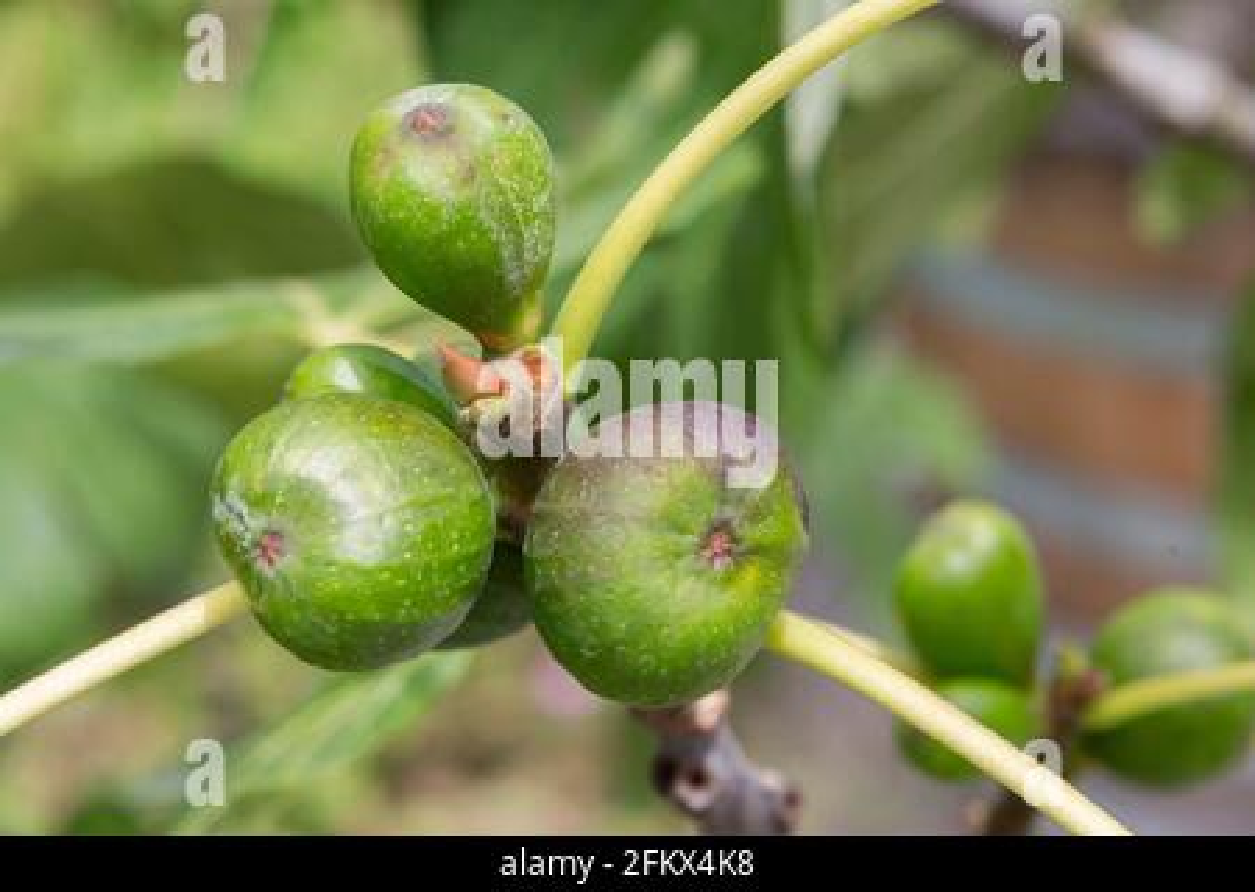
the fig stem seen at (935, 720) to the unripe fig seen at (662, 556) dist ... 41 mm
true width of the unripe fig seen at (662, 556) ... 40 mm
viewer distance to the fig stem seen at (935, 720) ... 397 mm
